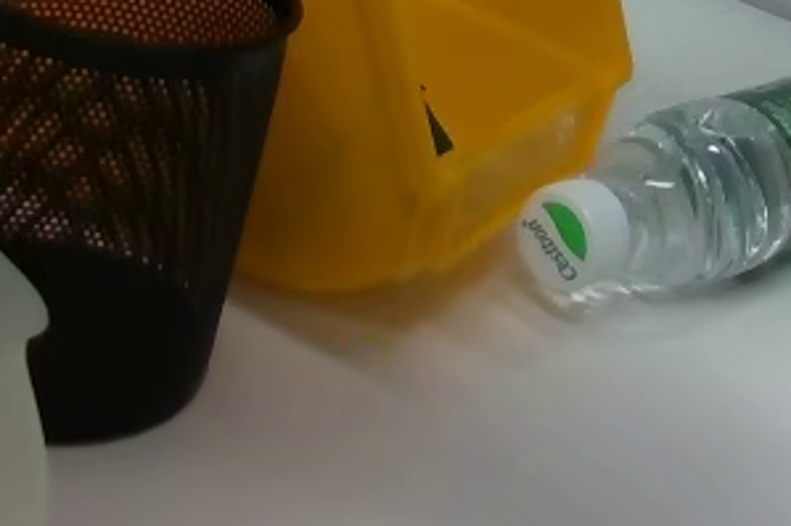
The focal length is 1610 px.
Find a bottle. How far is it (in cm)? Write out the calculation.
Location: (739, 181)
Endpoints: (680, 106), (731, 275)
Apparent span = sqrt((731 - 680)^2 + (275 - 106)^2) = 177 px
Real span: about 5.9 cm
Depth = focal length * real span / apparent span = 1610 * 5.9 / 177 = 53.7 cm
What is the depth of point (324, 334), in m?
0.456
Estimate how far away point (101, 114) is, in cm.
35.4
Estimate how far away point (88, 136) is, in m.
0.356
